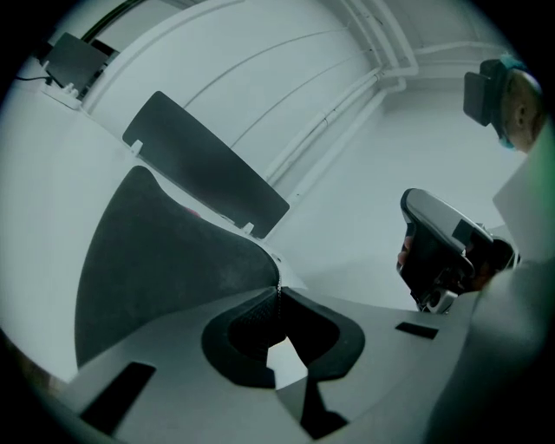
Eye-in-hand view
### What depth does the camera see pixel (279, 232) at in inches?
33.6

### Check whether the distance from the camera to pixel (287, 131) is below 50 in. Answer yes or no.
Yes.

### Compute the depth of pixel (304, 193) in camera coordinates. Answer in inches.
30.3

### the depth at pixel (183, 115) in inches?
13.5

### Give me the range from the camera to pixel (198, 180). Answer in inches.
18.6

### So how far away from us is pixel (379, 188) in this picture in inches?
26.2

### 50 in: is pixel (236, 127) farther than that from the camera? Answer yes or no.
No.

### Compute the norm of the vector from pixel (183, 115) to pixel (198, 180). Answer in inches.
10.5

